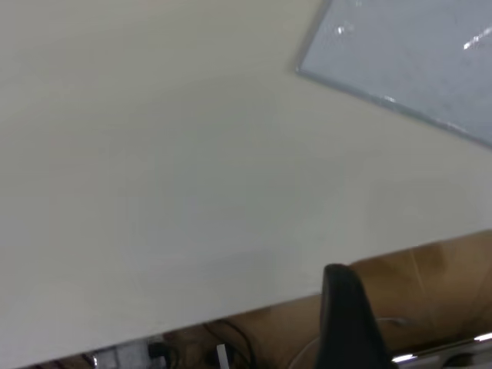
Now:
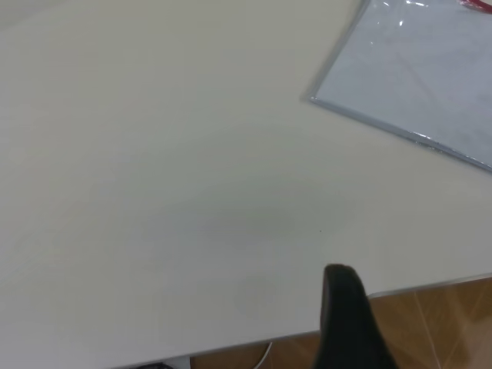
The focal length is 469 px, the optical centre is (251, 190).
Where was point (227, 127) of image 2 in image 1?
[216, 106]
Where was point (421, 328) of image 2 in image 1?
hidden
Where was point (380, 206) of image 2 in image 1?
[365, 178]
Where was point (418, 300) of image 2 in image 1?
hidden
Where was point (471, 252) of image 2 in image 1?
[447, 217]
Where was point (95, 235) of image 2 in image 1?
[102, 223]
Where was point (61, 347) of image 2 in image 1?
[87, 328]
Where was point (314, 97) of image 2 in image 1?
[299, 68]
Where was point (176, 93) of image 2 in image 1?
[162, 71]
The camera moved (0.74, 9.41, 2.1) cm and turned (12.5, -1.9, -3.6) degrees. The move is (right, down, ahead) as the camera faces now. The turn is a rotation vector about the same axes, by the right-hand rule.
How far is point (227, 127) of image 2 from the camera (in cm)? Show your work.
In image 1: (216, 106)
Lens distortion: small
Without the rotation = (216, 106) rotated by (-12.5, 1.9, 3.6) degrees = (234, 208)
Shift in y = 208 − 127 = 81 px
Pixels from centre = 208 − 190 = 18 px
Depth = (focal length × move down − pixels from centre × move ahead) ÷ shift = (469 × 9.41 − 18 × 2.1) ÷ 81 = (4413.29 − 37.8) ÷ 81 = 4375.49 ÷ 81 = 54.0 cm
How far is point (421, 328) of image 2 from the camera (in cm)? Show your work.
In image 1: hidden, so can't triangulate
Estimated depth ≈ 126.2 cm
